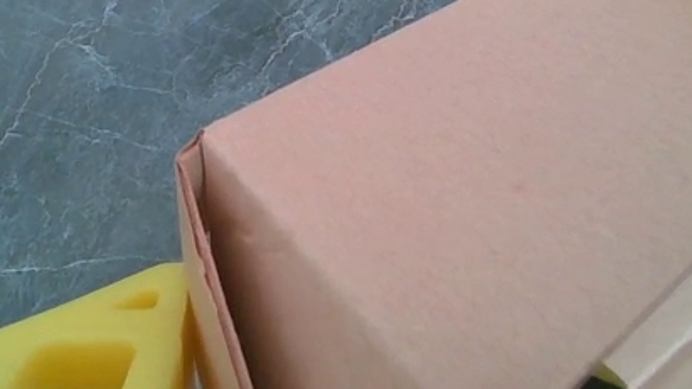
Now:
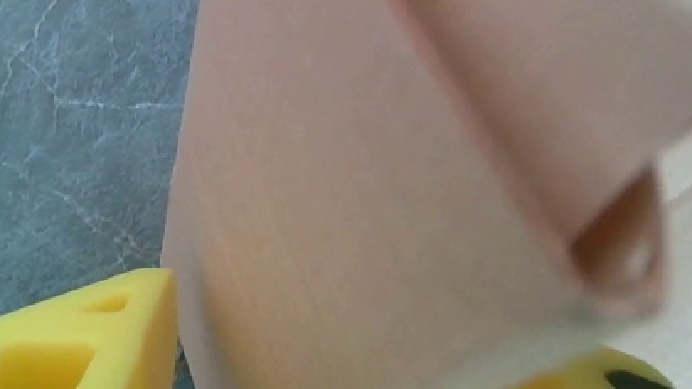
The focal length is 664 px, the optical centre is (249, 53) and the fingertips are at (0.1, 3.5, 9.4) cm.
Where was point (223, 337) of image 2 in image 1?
out of view
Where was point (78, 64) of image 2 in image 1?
[13, 232]
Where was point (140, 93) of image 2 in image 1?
[73, 251]
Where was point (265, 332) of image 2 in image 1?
out of view
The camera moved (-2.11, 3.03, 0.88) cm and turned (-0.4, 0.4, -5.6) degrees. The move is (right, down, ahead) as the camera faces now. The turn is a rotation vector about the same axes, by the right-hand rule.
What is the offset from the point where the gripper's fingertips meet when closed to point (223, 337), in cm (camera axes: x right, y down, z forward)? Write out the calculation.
Same point in image 1: out of view, so can't triangulate
Depth by eye ≈ 9.1 cm
Right of the camera = (x - centre x) · depth / focal length = (223 - 249) · 9.1 / 664 = -0.4 cm
Down from the camera = (y - centre y) · depth / focal length = (337 - 53) · 9.1 / 664 = 3.9 cm
From the fingertips = (right, down, depth) - fingertips = (-0.4, 3.9, 9.1) - (0.1, 3.5, 9.4) = (-0.5, 0.4, -0.3) cm
Between the fingers? yes
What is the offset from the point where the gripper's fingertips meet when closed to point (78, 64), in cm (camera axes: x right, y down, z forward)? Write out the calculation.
Same point in image 1: (13, 232)
Lens distortion: small
Corrected for the turn = (13, 232) rotated by (0.4, -0.4, 5.6) degrees = (-8, 203)
Shift in y = 203 - 64 = 139 px
Pixels from centre = 203 - 53 = 150 px
Depth = (focal length · move down - pixels from centre · move ahead) / shift = (664 · 3.03 - 150 · 0.88) / 139 = (2011.92 - 132) / 139 = 1879.92 / 139 = 13.5 cm
Right of the camera = (x - centre x) · depth / focal length = (78 - 249) · 13.5 / 664 = -3.5 cm
Down from the camera = (y - centre y) · depth / focal length = (64 - 53) · 13.5 / 664 = 0.2 cm
From the fingertips = (right, down, depth) - fingertips = (-3.5, 0.2, 13.5) - (0.1, 3.5, 9.4) = (-3.6, -3.3, 4.1) cm
Between the fingers? no
